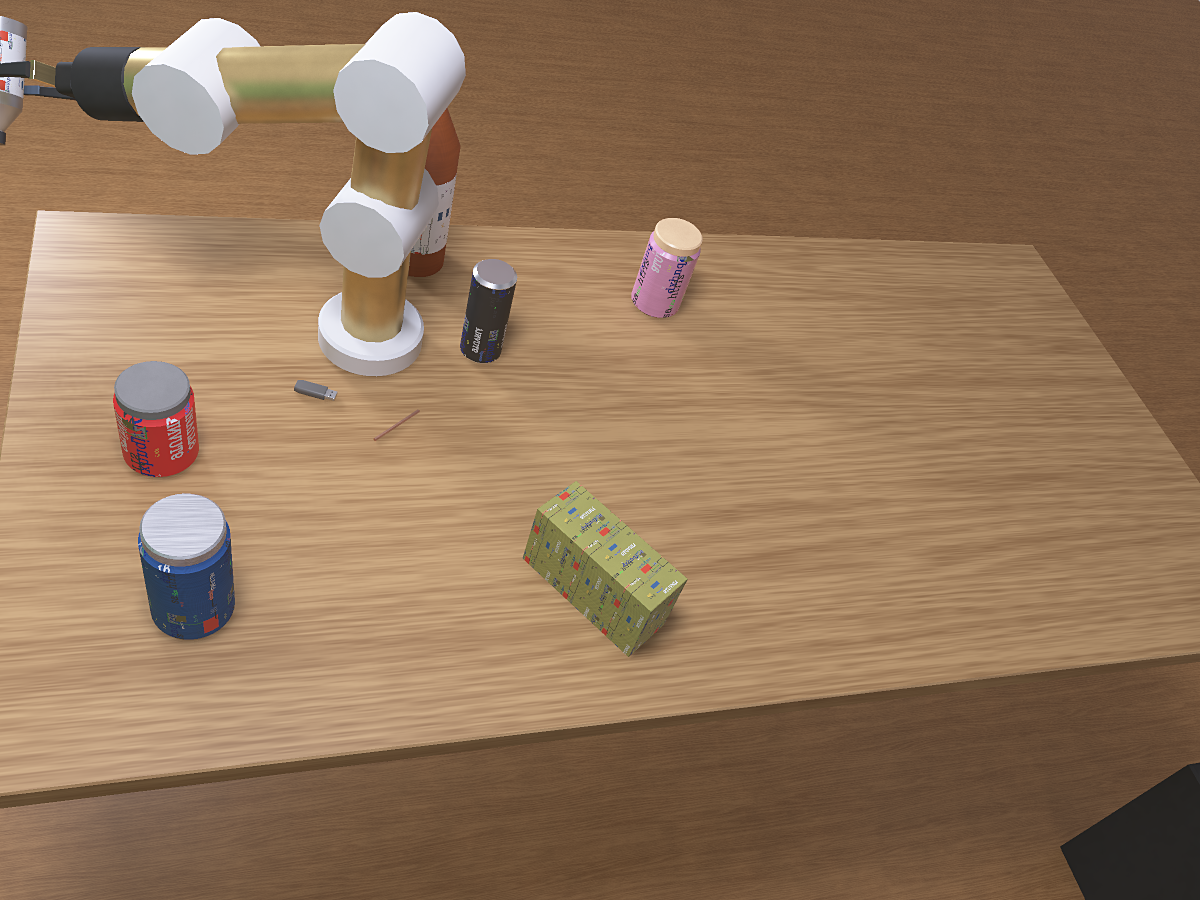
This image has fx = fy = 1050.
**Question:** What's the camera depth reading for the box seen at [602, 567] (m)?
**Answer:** about 1.06 m

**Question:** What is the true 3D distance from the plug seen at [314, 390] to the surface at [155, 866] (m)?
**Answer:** about 0.94 m

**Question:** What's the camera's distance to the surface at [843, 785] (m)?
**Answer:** about 2.05 m

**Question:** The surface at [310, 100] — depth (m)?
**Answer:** about 1.03 m

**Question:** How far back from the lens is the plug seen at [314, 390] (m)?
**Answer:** about 1.23 m

